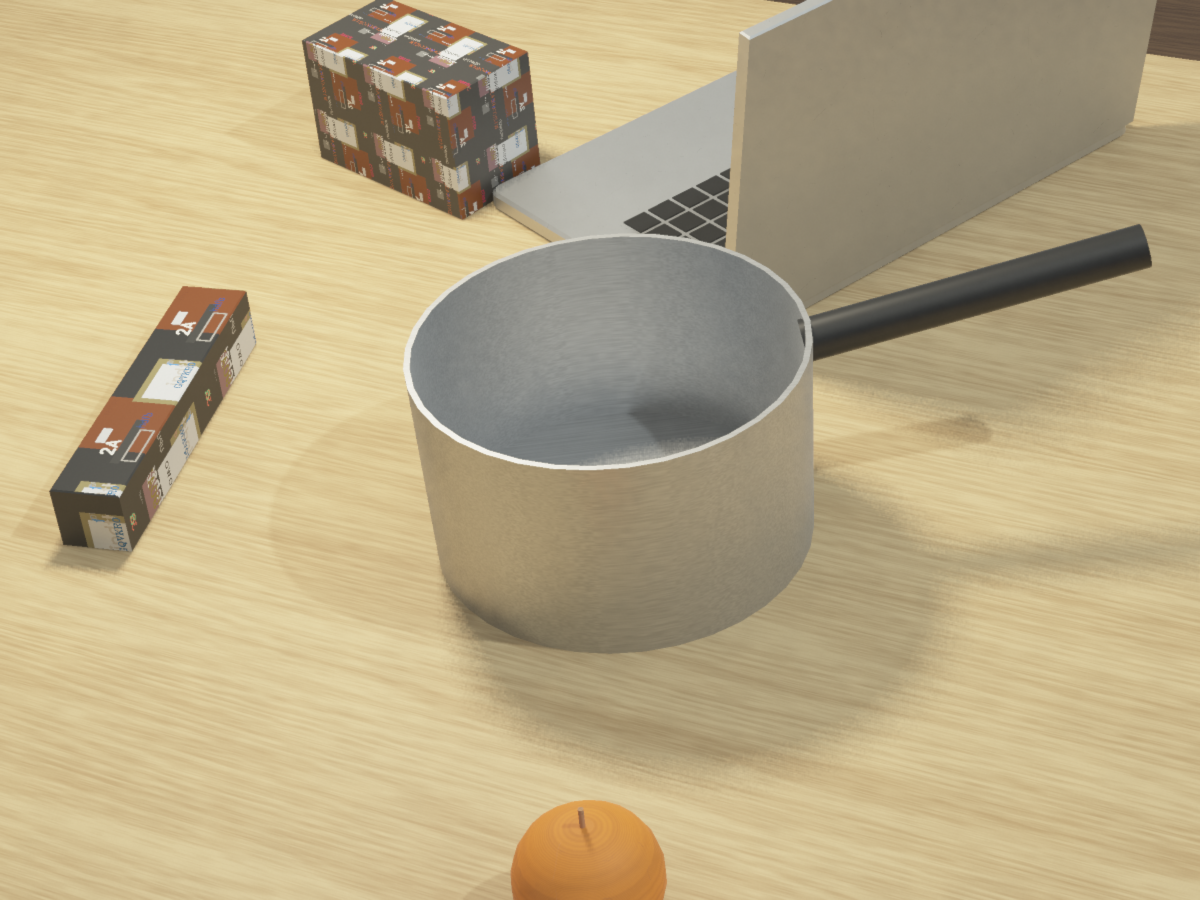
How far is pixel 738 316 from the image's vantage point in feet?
4.433

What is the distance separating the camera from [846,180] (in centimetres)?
144.2

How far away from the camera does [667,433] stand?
140.0cm

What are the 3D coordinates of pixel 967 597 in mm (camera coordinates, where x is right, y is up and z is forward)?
(180, -72, 1281)

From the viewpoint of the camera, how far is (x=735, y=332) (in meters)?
1.359

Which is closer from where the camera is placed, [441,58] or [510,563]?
[510,563]

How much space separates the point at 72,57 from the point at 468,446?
0.714 metres

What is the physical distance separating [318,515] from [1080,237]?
48.1cm

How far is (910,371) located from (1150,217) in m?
0.207

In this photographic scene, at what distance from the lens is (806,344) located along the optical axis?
4.142ft

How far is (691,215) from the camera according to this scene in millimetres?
1555

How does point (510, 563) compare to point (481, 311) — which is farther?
point (481, 311)

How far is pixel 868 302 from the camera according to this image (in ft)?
4.192

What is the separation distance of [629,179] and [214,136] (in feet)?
0.959

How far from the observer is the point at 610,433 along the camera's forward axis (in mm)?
1404

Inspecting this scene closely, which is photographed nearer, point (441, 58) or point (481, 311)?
point (481, 311)

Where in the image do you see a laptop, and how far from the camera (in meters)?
[855, 132], 1.422 meters

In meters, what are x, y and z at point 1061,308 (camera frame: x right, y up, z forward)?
(0.259, 0.079, 1.470)
